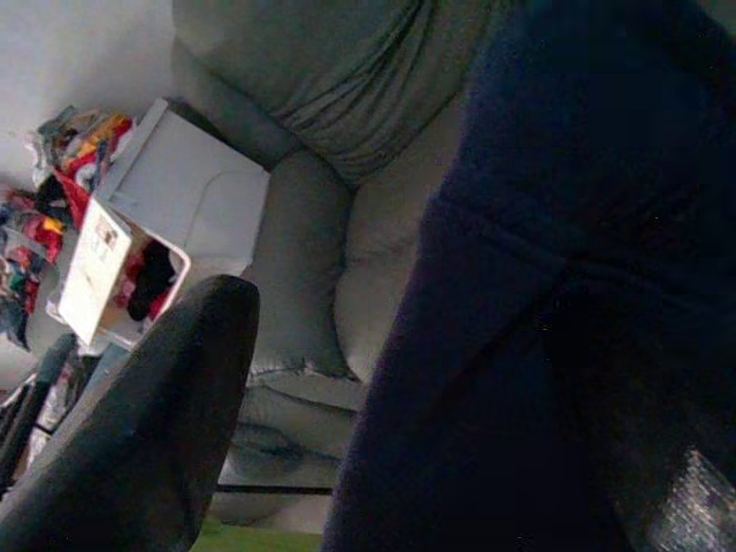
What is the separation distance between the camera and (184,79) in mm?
1068

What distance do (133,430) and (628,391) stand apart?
72mm

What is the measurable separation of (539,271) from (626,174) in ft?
0.080

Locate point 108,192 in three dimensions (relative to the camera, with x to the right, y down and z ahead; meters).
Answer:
(-0.436, -0.135, 0.765)

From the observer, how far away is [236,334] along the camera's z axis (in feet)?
0.287

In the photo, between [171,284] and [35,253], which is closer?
[171,284]

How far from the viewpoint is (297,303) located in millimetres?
798

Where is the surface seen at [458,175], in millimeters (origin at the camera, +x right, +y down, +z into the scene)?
(16, -19, 88)

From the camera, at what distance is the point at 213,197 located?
3.027 feet

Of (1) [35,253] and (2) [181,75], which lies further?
(1) [35,253]

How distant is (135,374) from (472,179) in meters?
0.063

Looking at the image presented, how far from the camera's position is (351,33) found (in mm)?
866

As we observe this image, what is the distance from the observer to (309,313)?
0.789 meters

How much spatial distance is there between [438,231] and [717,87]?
58 millimetres

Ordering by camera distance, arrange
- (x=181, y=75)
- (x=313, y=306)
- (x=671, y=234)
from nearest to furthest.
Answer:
(x=671, y=234)
(x=313, y=306)
(x=181, y=75)

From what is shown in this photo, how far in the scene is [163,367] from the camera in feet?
0.209

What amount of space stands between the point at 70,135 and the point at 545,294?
55.15 inches

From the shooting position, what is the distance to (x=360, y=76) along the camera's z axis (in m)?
0.897

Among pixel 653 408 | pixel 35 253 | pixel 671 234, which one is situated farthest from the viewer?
pixel 35 253

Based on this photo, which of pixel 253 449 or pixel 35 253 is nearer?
pixel 253 449

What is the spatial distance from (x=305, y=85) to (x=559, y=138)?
0.932 m

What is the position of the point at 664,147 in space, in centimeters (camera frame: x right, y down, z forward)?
(5.4, -2.3, 8.6)

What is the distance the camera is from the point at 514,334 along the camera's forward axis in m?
0.084
